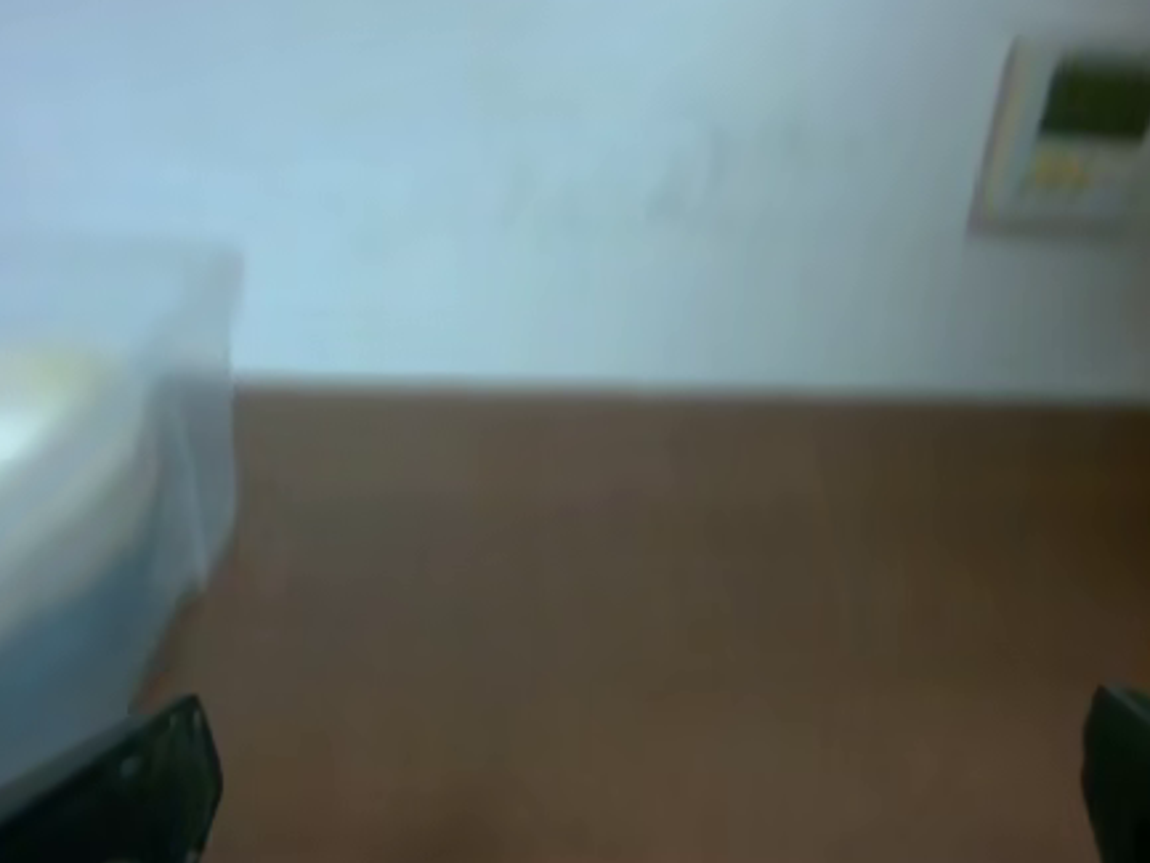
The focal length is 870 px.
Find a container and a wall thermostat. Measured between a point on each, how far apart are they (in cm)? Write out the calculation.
Container: pixel (14, 471), depth ≈ 23.4 cm
Wall thermostat: pixel (1090, 94), depth ≈ 58.6 cm
Difference across the image ≈ 54.1 cm
Depth difference = 58.6 - 23.4 = 35.2 cm
Straight-line distance = √(difference across the image² + depth difference²) = √(54.1² + 35.2²) = 64.5 cm
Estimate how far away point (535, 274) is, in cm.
60.3
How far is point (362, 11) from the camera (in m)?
0.520
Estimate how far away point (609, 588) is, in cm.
42.4
